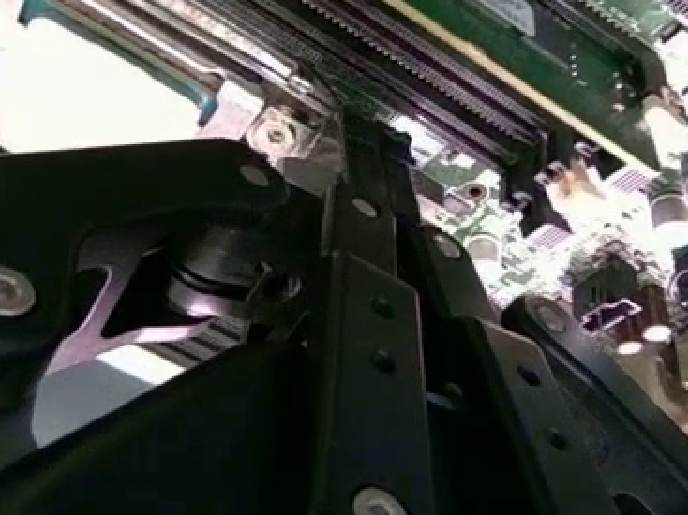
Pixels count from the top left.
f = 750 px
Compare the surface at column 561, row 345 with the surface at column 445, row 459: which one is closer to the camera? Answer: The surface at column 445, row 459.
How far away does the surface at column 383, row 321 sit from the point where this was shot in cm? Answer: Approx. 8.8 cm.
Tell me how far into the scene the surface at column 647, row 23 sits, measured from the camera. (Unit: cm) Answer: Approx. 12.9 cm.
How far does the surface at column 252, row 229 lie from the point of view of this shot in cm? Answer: Approx. 10.6 cm.
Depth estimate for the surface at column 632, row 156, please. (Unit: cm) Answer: Approx. 11.1 cm.
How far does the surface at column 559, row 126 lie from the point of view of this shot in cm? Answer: Approx. 14.1 cm.
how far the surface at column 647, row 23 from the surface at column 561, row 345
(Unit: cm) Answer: Approx. 5.9 cm.
